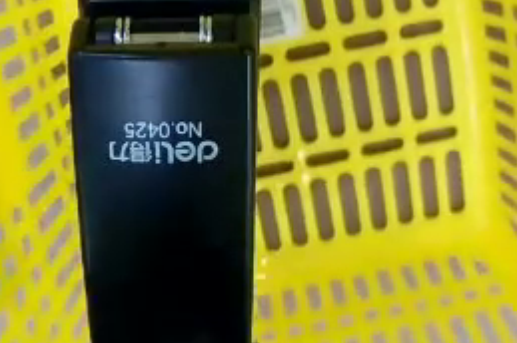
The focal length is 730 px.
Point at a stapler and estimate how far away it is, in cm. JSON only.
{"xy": [166, 270], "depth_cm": 10.6}
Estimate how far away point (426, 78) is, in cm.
33.5
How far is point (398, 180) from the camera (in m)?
0.352
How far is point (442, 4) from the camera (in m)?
0.323
